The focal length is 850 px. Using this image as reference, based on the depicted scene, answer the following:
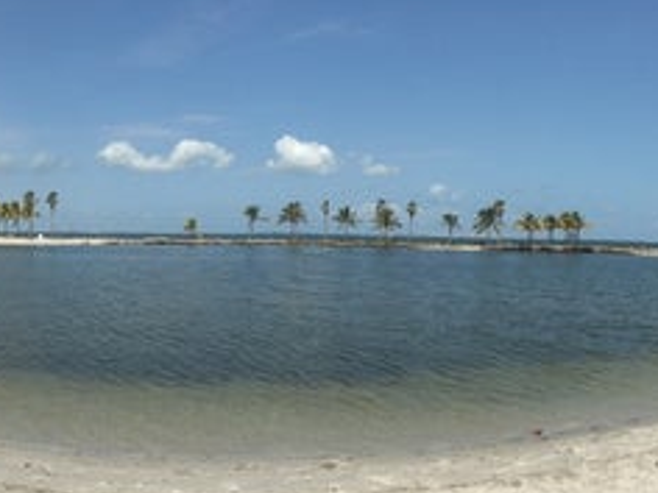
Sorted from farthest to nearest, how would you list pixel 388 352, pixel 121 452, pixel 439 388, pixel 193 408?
pixel 388 352
pixel 439 388
pixel 193 408
pixel 121 452

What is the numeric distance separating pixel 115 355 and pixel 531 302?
33.9 metres

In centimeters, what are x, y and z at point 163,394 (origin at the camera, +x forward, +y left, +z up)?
(2027, 411, -361)

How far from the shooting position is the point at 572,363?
27.7 meters

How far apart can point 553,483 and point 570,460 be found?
194 centimetres

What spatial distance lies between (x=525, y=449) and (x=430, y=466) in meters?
2.32

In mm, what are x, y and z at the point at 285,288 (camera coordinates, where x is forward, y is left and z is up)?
(63098, 3500, -3132)

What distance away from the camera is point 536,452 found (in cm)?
1573

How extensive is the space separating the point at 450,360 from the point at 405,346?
3473 mm

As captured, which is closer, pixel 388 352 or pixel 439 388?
pixel 439 388

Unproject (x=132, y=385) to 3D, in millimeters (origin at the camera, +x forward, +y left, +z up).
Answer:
(21186, 5091, -3572)

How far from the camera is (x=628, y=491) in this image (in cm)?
1243

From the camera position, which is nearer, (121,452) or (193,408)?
(121,452)

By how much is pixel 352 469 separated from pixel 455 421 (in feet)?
16.0

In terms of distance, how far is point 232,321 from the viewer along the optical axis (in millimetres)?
37568

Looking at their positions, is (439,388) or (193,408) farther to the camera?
(439,388)

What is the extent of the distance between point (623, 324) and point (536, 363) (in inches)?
618

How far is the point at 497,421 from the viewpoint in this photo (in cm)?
1872

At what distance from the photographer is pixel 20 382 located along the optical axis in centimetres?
2071

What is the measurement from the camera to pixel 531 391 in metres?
22.4

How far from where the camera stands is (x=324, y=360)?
26.8 metres

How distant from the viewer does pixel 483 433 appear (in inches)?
693

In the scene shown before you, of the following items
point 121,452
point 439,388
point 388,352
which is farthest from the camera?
point 388,352
